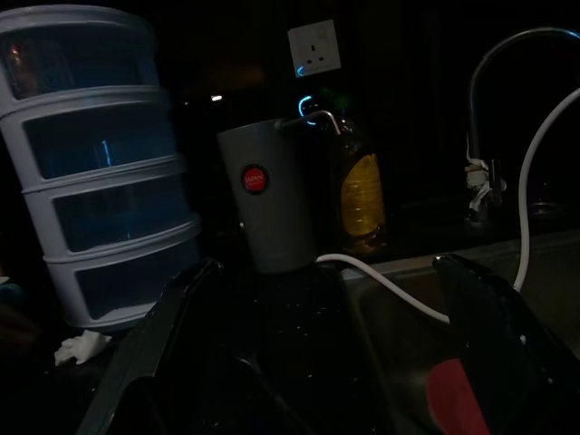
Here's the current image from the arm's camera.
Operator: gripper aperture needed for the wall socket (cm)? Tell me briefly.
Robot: Somewhere near 7.9 centimetres.
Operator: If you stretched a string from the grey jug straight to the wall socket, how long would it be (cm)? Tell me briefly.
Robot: Best guess: 26.6 centimetres.
